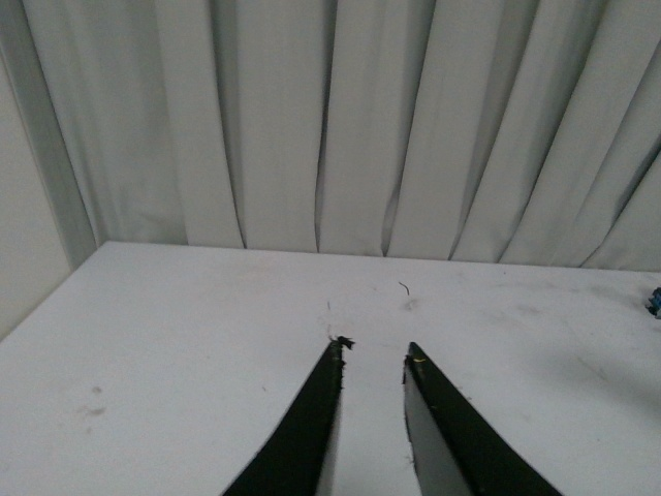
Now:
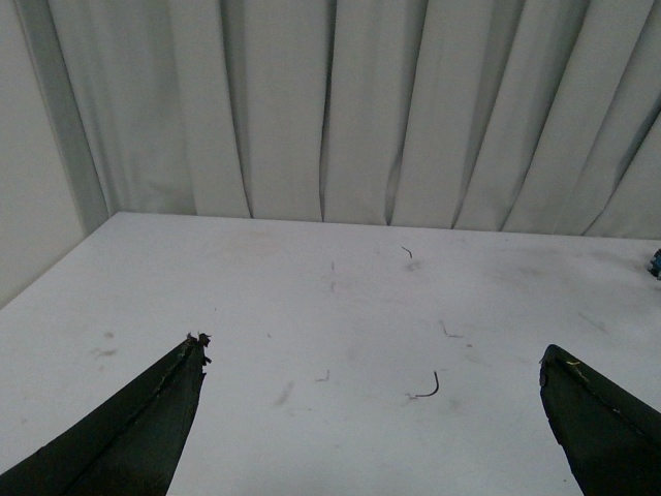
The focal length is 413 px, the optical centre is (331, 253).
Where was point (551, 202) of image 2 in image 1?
[549, 235]
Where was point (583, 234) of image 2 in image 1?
[580, 265]
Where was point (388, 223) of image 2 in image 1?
[385, 254]
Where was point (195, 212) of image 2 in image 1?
[186, 242]
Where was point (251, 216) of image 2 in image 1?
[244, 246]
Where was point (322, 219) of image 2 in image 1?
[318, 250]
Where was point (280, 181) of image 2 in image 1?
[274, 213]
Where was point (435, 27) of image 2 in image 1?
[436, 65]
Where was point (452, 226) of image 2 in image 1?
[450, 258]
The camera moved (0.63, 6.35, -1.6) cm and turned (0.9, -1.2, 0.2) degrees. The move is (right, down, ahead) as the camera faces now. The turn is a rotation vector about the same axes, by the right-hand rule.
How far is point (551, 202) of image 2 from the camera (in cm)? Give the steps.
In image 1: (549, 235)
Lens distortion: small
Without the rotation = (549, 235) rotated by (-0.9, 1.2, -0.2) degrees = (560, 241)
Parallax in y = 241 - 202 = 39 px
Pixels from centre = 241 - 253 = -12 px
Depth = (focal length · move down - pixels from centre · move ahead) / parallax = (413 · 6.35 - (-12) · (-1.6)) / 39 = (2622.55 - 19.2) / 39 = 2603.35 / 39 = 66.8 cm
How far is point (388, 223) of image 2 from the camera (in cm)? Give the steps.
In image 1: (385, 254)
Lens distortion: small
Without the rotation = (385, 254) rotated by (-0.9, 1.2, -0.2) degrees = (394, 260)
Parallax in y = 260 - 223 = 37 px
Pixels from centre = 260 - 253 = 7 px
Depth = (focal length · move down - pixels from centre · move ahead) / parallax = (413 · 6.35 - 7 · (-1.6)) / 37 = (2622.55 - (-11.2)) / 37 = 2633.75 / 37 = 71.2 cm
